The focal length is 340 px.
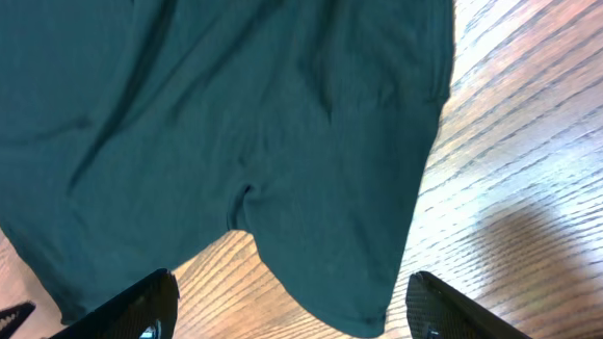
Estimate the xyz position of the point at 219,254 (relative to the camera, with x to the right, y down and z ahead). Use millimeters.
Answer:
(-76, 79, 313)

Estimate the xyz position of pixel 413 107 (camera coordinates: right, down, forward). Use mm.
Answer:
(67, -37, 203)

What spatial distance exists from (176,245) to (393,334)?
21.2cm

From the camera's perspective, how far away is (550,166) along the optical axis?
18.7cm

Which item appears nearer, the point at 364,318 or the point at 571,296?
the point at 571,296

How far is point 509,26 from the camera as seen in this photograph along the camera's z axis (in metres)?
0.172

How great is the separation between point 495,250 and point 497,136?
7.4 centimetres

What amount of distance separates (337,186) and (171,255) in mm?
199

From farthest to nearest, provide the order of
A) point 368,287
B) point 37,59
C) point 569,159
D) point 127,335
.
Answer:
point 37,59, point 368,287, point 569,159, point 127,335

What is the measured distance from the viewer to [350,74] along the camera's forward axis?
0.210 m

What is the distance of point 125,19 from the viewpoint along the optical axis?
25.9cm

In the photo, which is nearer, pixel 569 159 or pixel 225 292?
pixel 569 159

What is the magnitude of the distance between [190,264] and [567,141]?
31.3cm

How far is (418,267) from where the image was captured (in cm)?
23.9

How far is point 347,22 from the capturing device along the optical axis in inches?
7.86

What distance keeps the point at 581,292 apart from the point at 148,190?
1.099ft

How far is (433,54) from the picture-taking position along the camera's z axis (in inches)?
7.44

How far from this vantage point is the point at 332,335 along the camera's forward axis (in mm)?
293

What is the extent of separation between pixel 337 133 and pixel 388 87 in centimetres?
4.4

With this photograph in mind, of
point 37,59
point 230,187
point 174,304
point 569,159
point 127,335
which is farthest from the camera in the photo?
point 37,59

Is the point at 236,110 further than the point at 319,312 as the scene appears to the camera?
No

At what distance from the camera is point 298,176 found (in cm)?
24.8

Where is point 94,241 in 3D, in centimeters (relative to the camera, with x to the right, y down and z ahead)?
(-24.0, 8.4, 38.2)
